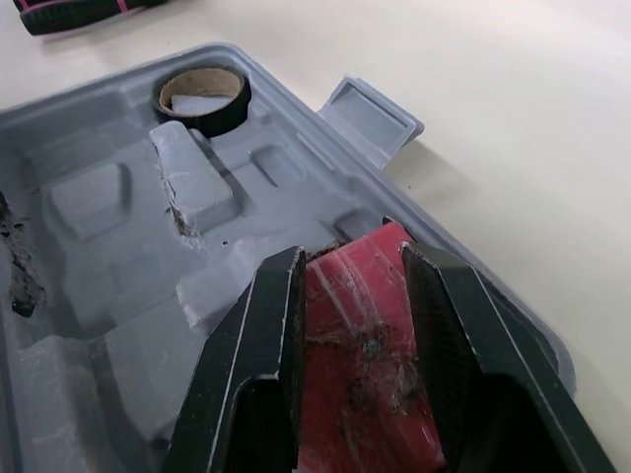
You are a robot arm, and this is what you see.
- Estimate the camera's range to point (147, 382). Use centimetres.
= 10
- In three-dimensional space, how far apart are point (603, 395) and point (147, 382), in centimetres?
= 12
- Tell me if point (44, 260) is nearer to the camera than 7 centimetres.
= No
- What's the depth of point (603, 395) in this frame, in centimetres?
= 9
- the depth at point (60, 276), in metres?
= 0.12
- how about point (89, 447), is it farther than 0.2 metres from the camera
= No
